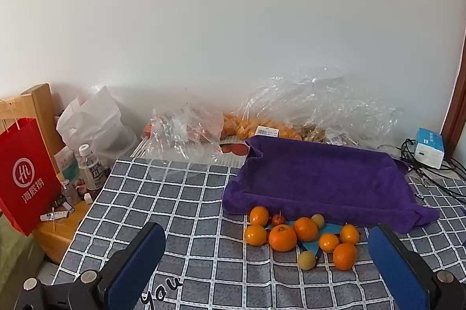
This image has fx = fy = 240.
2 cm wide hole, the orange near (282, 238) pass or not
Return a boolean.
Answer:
false
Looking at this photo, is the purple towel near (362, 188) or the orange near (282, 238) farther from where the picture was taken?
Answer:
the purple towel
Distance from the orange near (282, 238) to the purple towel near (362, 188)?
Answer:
23 cm
